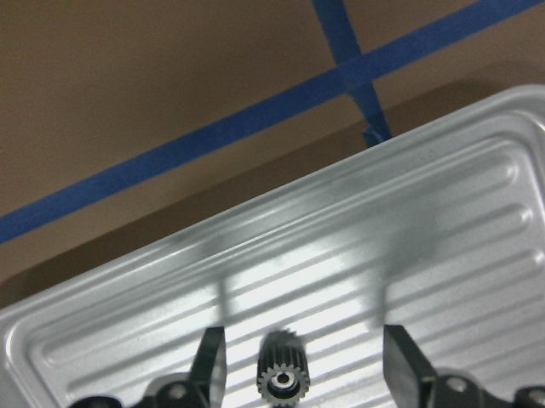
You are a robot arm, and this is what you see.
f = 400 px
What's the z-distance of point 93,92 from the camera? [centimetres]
14.9 centimetres
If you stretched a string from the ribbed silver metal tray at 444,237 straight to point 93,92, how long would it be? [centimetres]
14.7 centimetres
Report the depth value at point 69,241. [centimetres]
16.1 centimetres
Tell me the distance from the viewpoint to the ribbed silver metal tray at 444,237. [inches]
6.2 inches
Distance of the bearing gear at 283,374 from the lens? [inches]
6.4 inches
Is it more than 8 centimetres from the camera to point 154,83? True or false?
true
